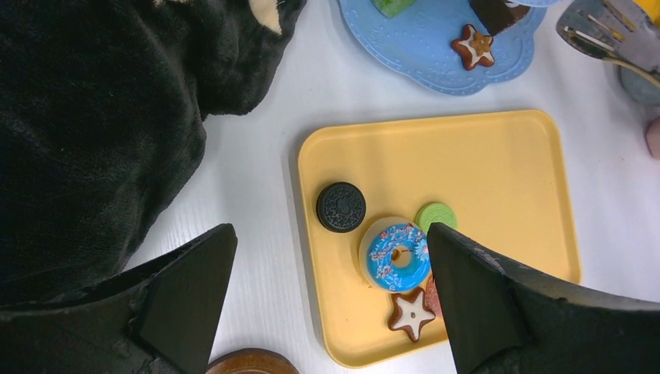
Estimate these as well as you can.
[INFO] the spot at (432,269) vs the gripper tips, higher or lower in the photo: Lower
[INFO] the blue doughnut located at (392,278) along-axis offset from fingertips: 4.5 centimetres
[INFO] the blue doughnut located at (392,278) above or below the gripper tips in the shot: Below
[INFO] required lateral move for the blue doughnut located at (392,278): Right
